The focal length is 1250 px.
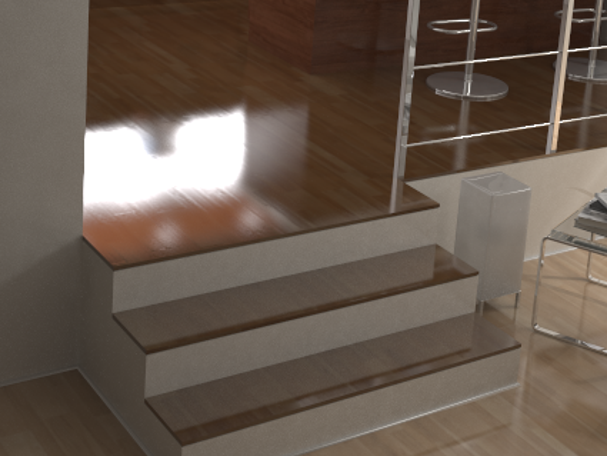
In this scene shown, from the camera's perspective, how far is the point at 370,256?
436 cm

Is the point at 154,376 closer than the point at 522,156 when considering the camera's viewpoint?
Yes

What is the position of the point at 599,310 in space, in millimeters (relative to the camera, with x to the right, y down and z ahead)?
(1116, 314, 4748)

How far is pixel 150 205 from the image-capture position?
4298mm

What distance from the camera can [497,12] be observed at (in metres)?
6.25

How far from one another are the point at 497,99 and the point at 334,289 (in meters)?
1.86

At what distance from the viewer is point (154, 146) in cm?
482

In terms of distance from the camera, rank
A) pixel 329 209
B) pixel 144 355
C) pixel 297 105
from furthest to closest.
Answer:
pixel 297 105
pixel 329 209
pixel 144 355

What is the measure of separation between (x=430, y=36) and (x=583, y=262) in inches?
60.1

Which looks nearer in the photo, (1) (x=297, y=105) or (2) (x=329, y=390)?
(2) (x=329, y=390)

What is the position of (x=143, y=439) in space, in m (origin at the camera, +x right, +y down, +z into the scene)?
(-0.45, 0.59, 3.83)

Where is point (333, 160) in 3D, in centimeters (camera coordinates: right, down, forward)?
(11, -25, 478)

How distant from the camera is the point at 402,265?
432 centimetres

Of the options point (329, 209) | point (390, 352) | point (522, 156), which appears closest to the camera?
point (390, 352)

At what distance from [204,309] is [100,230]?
433 mm

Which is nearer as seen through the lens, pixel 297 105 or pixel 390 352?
pixel 390 352

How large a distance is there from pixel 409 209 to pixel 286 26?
185 cm

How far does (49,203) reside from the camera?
395 cm

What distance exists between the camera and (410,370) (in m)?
3.98

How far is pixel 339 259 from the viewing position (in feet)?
14.1

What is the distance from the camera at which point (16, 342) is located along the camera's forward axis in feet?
13.4

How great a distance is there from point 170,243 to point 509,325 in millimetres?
1336

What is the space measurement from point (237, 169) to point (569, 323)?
1341 millimetres
